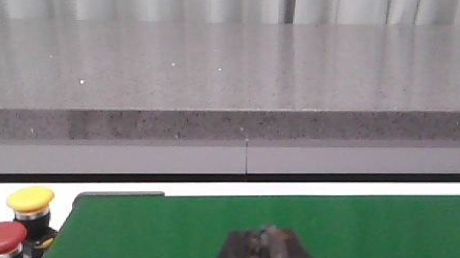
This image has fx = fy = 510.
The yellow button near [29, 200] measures 4 centimetres across.
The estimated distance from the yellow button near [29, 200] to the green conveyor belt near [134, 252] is 12 centimetres.
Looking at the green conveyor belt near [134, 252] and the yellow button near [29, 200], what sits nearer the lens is the green conveyor belt.
